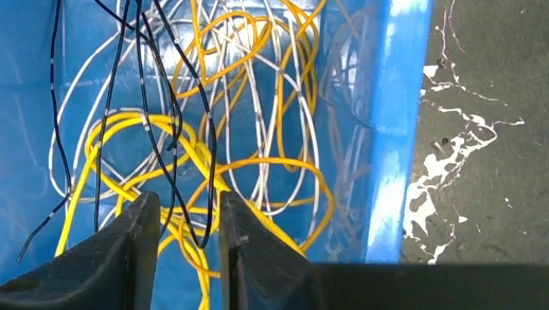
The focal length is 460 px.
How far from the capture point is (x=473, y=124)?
0.231 meters

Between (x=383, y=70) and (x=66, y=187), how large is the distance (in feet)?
0.570

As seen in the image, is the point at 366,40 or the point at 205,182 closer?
the point at 366,40

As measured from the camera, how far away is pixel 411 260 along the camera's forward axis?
0.244 metres

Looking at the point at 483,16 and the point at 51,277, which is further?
the point at 483,16

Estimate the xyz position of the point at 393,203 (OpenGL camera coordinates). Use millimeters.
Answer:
(29, -12, -120)

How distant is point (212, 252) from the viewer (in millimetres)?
232

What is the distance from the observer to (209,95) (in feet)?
0.704

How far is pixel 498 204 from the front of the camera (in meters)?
0.239

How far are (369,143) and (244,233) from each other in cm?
4.0

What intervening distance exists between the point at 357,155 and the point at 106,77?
0.138m

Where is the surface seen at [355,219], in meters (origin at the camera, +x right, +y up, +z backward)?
(0.022, -0.018, -0.131)

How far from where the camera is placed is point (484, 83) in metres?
0.227

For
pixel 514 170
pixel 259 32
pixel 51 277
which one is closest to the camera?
pixel 51 277

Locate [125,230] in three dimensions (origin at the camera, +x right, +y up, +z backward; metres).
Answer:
(-0.035, -0.017, -0.103)

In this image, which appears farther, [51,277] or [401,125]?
[401,125]

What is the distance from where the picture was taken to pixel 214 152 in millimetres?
214

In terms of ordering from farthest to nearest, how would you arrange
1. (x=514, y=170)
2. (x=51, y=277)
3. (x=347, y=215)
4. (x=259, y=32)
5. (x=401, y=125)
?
(x=514, y=170) → (x=259, y=32) → (x=347, y=215) → (x=401, y=125) → (x=51, y=277)

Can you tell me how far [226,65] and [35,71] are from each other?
8.6cm

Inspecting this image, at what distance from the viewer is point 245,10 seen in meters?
0.208

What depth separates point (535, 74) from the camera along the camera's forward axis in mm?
227

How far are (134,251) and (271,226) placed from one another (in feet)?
0.410

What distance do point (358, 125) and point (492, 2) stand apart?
13.2cm
